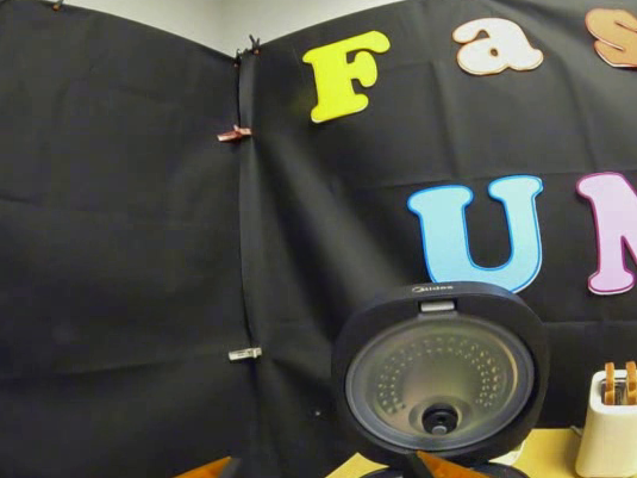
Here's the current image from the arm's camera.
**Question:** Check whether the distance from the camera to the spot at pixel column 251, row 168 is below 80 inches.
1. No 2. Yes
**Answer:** 2. Yes

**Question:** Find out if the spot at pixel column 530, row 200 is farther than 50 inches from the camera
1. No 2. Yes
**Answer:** 1. No

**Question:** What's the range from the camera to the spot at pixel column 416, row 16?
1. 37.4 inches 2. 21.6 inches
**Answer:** 1. 37.4 inches

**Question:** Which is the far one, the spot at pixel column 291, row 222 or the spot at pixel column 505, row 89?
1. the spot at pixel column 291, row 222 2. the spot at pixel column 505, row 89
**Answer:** 1. the spot at pixel column 291, row 222

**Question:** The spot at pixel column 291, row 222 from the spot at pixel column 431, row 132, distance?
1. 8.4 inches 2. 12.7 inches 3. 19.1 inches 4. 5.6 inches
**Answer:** 3. 19.1 inches

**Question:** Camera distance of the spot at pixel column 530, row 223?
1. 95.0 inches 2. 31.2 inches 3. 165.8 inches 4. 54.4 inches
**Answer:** 2. 31.2 inches

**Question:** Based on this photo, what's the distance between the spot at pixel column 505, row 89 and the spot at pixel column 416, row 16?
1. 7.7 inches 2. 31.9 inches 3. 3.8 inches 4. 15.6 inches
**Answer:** 4. 15.6 inches

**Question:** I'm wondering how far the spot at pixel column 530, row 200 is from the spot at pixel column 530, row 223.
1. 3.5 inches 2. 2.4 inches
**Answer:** 2. 2.4 inches

